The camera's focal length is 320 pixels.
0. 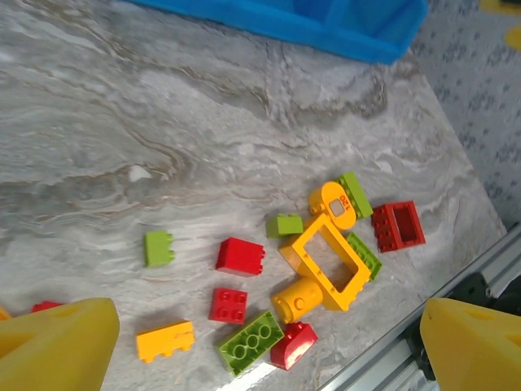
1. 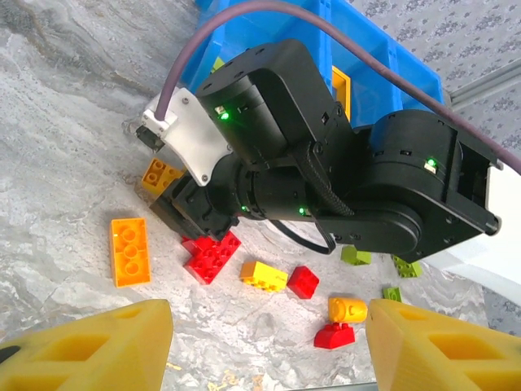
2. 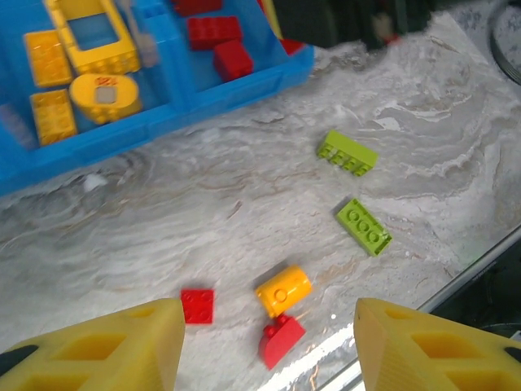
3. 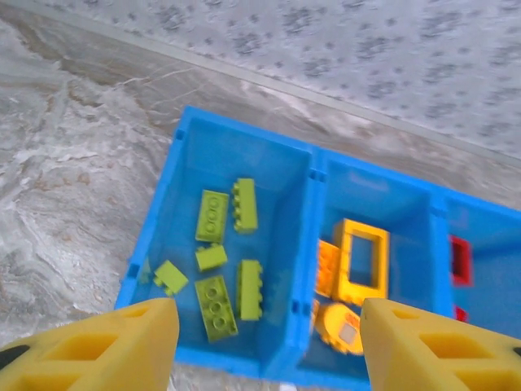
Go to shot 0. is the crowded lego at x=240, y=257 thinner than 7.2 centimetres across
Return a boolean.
True
